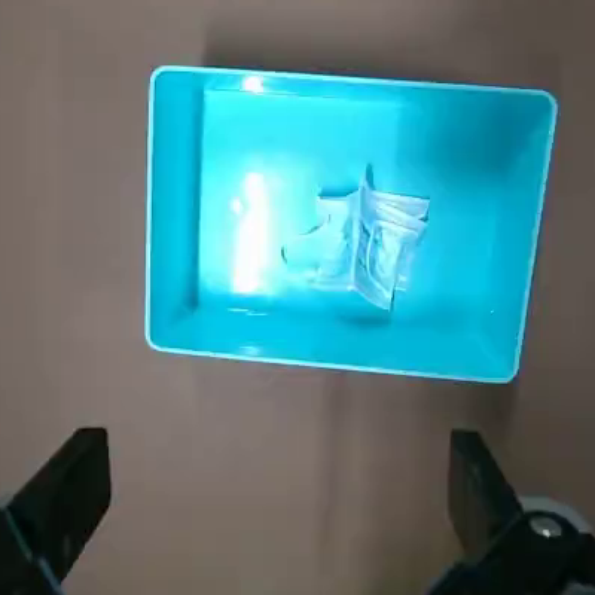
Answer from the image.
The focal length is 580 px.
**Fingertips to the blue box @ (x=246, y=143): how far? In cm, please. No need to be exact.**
45

